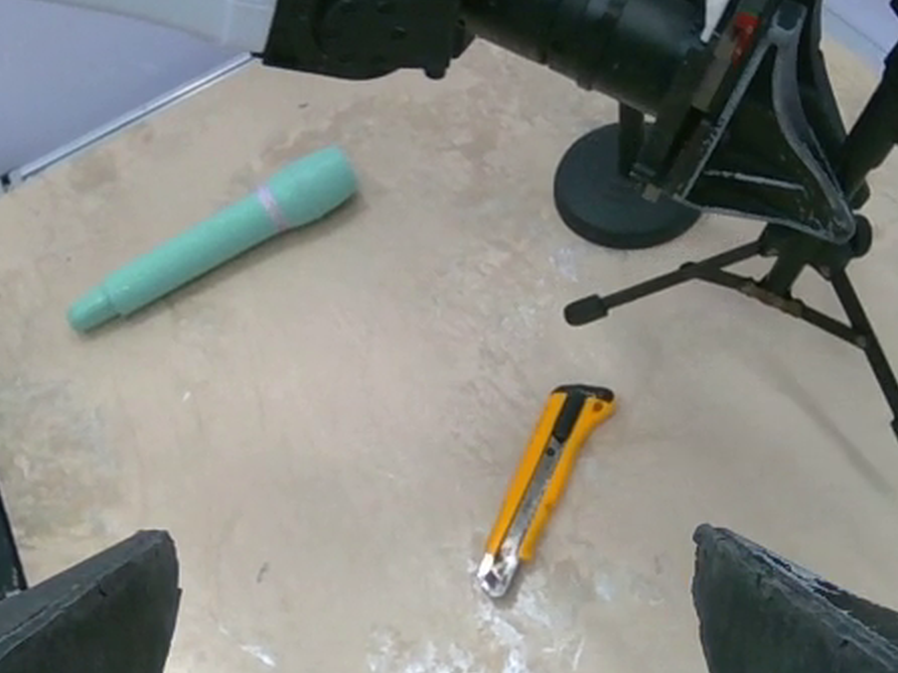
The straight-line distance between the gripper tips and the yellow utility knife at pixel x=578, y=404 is 40 cm.
